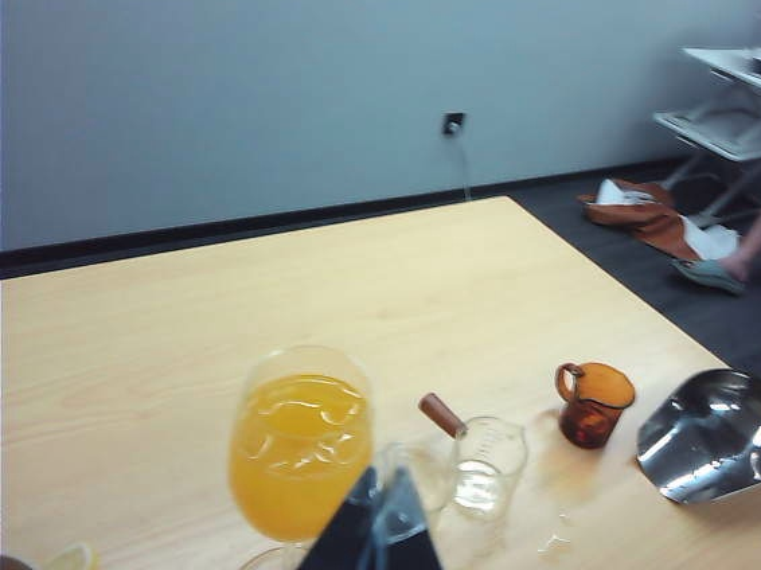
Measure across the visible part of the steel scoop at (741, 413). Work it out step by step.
True size ≈ 12.0 cm
Endpoints: (733, 370), (756, 484)
Size in the image = √((756 − 733)² + (484 − 370)²) = 116 px
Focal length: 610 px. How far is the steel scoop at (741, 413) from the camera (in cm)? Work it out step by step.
Distance = focal length × true size ÷ size in the image = 610 × 12.0 ÷ 116 = 63.1 cm
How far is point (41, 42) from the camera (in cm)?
149.5
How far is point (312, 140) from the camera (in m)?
2.125
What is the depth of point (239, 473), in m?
0.308
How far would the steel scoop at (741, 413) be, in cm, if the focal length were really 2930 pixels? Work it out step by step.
Distance = focal length × true size ÷ size in the image = 2930 × 12.0 ÷ 116 = 303.1 cm
